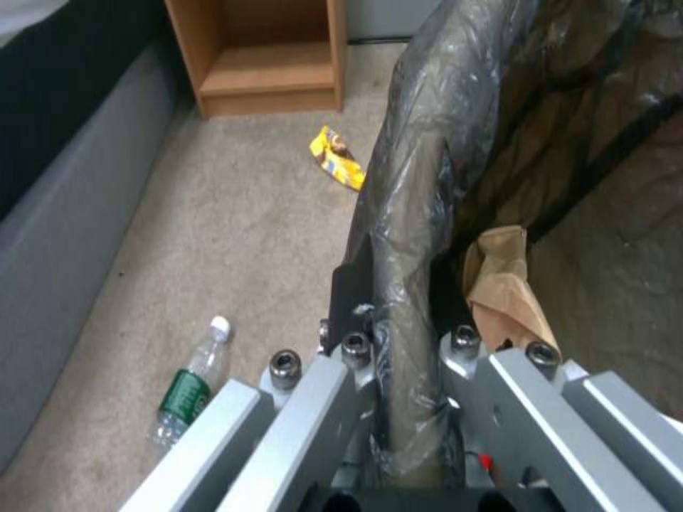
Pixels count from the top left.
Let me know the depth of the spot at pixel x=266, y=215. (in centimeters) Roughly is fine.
75
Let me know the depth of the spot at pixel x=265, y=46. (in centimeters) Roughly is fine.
102
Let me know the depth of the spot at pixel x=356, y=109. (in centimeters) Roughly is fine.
92
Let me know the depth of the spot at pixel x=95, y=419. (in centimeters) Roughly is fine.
54
